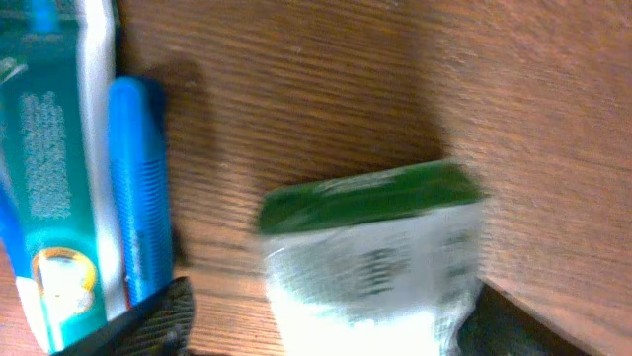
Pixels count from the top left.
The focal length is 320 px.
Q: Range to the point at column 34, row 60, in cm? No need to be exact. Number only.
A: 7
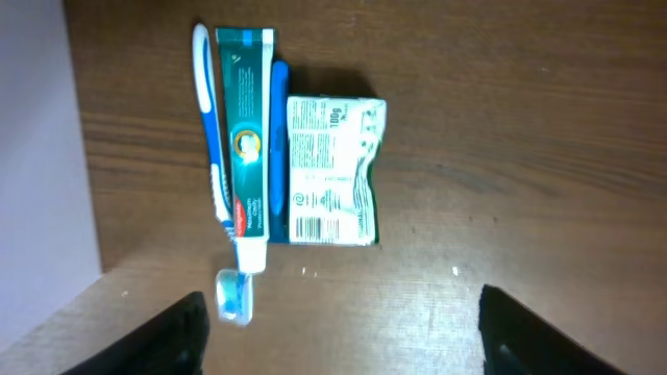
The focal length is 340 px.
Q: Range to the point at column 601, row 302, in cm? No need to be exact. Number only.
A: 25
